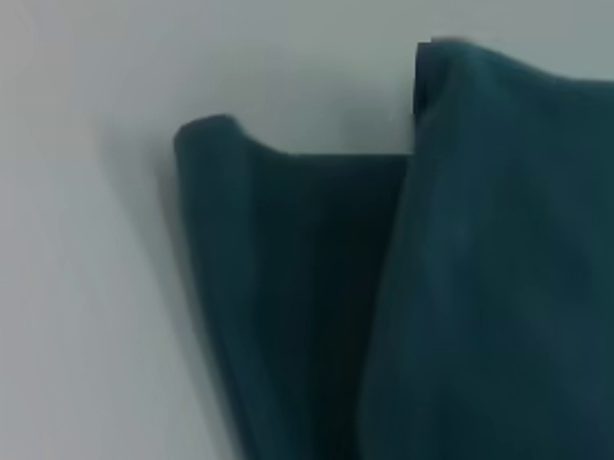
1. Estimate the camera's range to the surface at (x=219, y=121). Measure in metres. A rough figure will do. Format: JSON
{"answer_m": 0.29}
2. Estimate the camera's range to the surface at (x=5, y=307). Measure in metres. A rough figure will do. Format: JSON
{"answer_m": 0.25}
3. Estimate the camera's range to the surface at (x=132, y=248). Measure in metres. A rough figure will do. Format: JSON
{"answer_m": 0.27}
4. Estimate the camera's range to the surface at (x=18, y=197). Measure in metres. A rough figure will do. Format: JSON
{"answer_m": 0.27}
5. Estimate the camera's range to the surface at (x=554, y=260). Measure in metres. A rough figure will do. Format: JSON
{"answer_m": 0.28}
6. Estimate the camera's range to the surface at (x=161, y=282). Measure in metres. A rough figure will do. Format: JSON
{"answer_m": 0.27}
